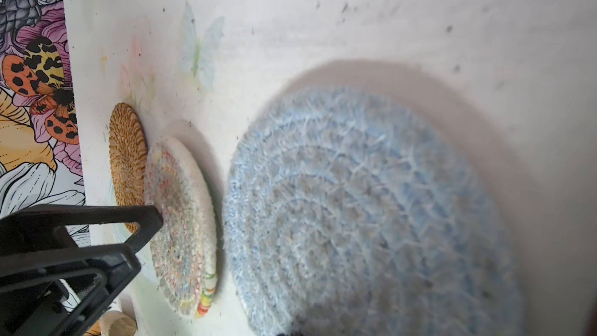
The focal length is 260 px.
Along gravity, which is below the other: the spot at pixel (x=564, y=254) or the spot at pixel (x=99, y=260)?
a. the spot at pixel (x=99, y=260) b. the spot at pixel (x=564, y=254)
b
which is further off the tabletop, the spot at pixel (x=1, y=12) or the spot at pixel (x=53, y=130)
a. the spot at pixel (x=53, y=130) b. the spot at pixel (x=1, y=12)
b
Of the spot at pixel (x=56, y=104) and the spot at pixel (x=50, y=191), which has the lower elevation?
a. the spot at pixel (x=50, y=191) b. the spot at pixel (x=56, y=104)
b
